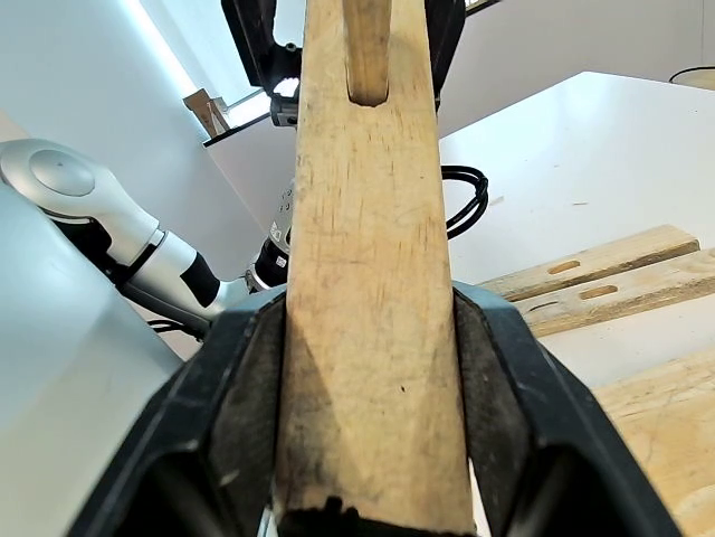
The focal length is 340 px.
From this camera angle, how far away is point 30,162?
0.941ft

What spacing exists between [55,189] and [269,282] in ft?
0.655

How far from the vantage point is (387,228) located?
0.093 metres

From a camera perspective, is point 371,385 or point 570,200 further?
point 570,200

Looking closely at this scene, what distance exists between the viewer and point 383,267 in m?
0.089

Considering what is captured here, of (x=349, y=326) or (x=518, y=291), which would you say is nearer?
(x=349, y=326)

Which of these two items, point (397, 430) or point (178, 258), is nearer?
point (397, 430)

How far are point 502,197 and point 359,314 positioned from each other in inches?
21.45

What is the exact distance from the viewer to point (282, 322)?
0.267 ft

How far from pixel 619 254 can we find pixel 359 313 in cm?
38.3

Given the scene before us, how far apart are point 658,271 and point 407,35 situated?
340 mm

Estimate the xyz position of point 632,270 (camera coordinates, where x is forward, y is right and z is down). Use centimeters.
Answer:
(33.4, 26.3, -0.9)

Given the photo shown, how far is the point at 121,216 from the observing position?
341mm

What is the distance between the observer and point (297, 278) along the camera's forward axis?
87mm

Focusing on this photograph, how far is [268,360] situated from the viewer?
7.2cm

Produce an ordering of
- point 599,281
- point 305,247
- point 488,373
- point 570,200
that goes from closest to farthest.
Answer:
1. point 488,373
2. point 305,247
3. point 599,281
4. point 570,200

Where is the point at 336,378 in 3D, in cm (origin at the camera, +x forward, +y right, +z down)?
(7.8, -0.6, 2.3)

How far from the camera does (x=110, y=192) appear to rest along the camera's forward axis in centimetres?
33.8

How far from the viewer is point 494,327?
67mm

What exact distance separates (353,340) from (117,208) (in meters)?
0.366

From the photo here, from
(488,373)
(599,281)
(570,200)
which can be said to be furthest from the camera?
(570,200)

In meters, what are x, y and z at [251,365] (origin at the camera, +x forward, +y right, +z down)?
(0.064, -0.021, 0.016)

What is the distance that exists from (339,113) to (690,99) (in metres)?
0.734
